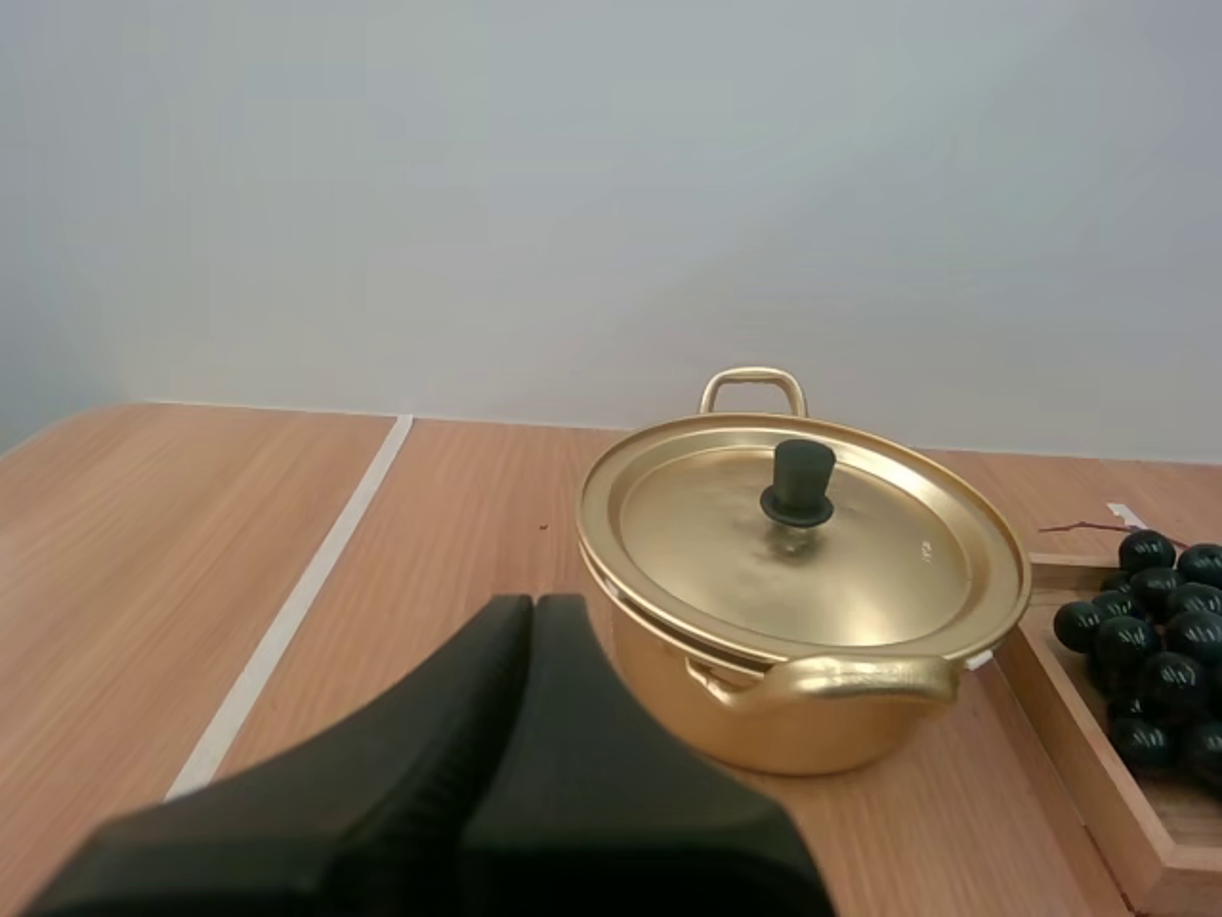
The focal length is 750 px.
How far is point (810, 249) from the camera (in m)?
0.440
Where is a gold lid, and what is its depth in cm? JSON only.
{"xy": [913, 572], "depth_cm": 27.0}
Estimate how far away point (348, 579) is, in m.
0.358
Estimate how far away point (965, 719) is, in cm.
30.1
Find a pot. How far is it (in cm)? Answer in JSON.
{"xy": [808, 581], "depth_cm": 26.1}
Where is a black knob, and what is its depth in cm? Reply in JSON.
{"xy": [795, 501], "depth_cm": 28.3}
